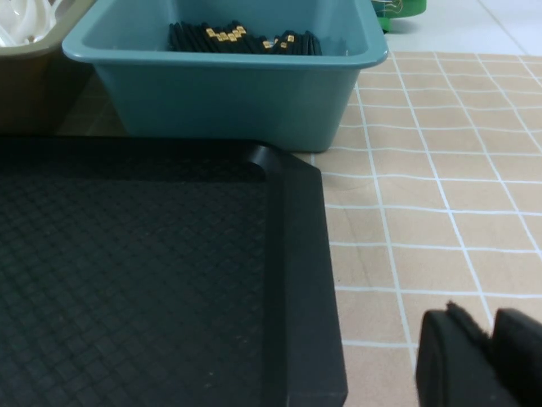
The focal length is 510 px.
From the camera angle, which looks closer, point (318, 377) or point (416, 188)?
point (318, 377)

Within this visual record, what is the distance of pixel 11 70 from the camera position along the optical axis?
0.360m

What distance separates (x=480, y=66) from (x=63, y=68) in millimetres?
419

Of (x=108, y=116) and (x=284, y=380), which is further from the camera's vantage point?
(x=108, y=116)

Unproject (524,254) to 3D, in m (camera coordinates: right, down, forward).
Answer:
(0.162, 0.032, 0.325)

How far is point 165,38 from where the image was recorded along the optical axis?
59.5 centimetres

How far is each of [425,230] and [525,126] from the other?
187 mm

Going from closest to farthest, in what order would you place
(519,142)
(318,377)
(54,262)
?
(318,377), (54,262), (519,142)

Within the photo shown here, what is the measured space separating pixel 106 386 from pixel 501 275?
0.761 ft

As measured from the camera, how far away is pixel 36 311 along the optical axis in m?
0.285

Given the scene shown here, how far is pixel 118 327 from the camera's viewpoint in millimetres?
274

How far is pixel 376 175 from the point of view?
1.292 ft

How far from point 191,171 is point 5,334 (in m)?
0.169

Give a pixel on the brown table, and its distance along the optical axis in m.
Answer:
[478, 198], 0.371 m

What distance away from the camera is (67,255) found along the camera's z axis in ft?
1.049

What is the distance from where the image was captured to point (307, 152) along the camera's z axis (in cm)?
41.9

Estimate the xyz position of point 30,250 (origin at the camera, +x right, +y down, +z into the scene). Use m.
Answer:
(-0.149, 0.029, 0.323)

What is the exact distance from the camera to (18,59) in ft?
1.154
